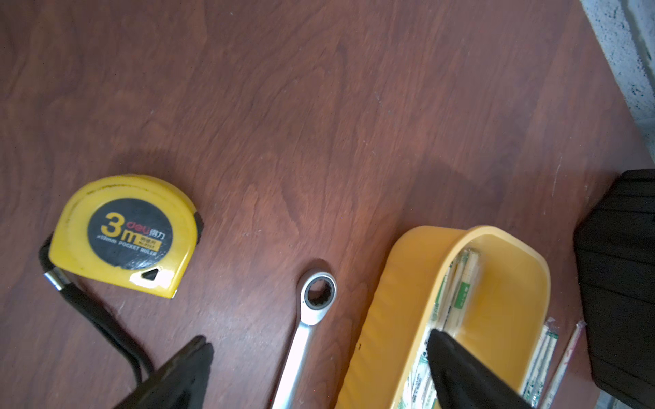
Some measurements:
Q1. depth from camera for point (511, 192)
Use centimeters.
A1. 28.3

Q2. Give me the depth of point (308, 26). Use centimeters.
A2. 16.2

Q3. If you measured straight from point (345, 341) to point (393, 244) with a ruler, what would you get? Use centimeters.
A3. 9.5

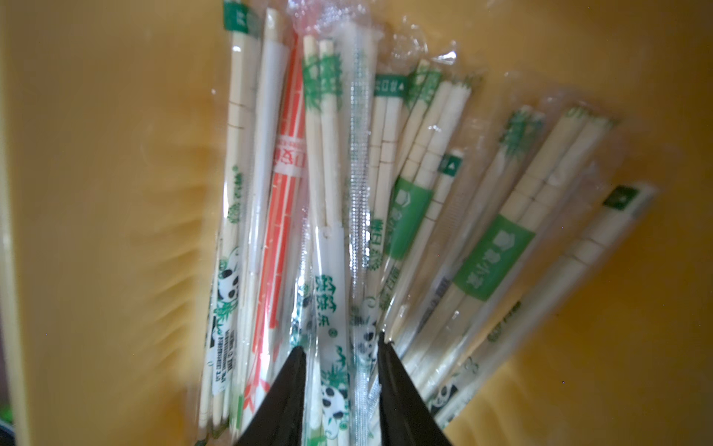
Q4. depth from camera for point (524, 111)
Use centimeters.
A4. 7.3

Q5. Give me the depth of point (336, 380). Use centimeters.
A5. 8.5

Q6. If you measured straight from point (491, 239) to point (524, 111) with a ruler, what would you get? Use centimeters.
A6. 3.7

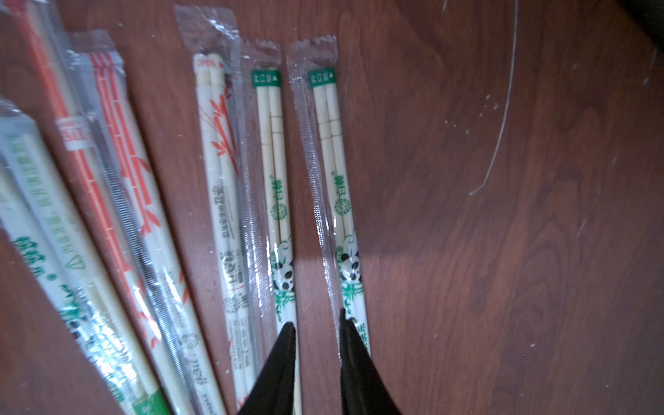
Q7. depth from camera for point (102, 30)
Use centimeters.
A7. 8.3

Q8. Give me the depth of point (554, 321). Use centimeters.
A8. 14.9

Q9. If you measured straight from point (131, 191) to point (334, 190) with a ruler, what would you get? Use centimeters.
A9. 8.3

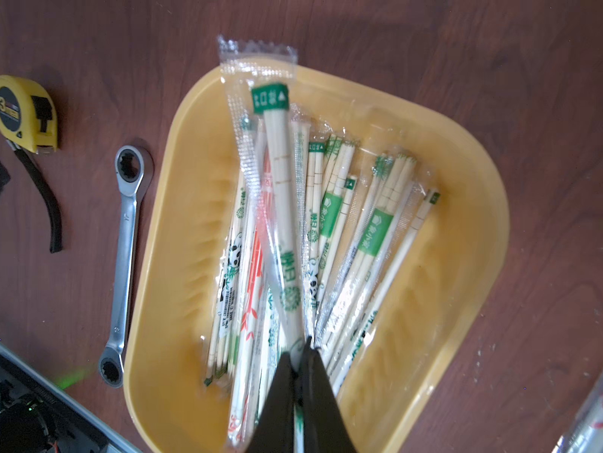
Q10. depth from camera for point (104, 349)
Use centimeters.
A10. 26.6

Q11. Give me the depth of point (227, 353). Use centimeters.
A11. 21.7

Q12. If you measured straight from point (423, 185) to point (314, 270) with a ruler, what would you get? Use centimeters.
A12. 8.6

